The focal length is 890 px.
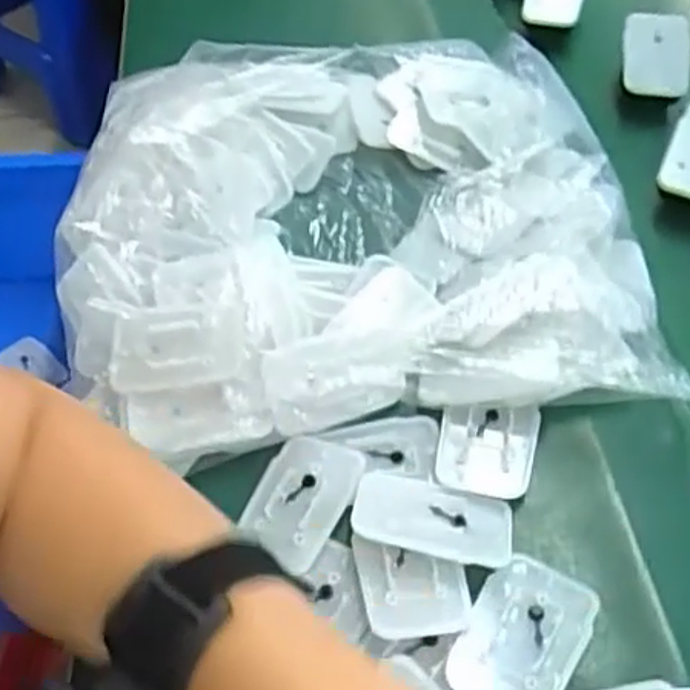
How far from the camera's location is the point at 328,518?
405mm

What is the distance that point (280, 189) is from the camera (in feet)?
1.746

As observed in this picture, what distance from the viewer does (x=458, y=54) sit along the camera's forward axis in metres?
0.602

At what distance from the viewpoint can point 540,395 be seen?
42.6cm

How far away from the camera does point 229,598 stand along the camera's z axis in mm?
275

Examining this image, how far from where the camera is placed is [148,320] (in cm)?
44.4

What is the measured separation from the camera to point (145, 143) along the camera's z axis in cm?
50.0

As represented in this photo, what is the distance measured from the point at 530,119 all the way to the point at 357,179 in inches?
4.36

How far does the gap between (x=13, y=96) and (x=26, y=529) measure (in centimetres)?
155.9

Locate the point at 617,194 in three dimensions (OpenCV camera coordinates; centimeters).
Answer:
(15.4, -8.5, 50.8)

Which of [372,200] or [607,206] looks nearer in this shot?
[607,206]

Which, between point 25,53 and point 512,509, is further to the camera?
point 25,53

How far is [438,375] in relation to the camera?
0.429 meters

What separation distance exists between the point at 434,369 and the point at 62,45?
1303mm

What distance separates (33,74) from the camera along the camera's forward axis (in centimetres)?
160.1

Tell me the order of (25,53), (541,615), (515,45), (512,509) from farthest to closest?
(25,53)
(515,45)
(512,509)
(541,615)

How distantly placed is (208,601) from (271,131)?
0.363 meters

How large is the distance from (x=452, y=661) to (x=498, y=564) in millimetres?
48

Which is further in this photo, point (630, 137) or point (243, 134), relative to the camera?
point (630, 137)

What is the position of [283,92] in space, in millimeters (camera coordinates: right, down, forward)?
(-40, -163, 573)

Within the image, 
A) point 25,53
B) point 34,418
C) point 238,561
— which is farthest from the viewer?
point 25,53

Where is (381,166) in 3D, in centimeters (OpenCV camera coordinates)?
(2.3, -11.3, 56.4)

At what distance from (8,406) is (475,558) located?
7.89 inches
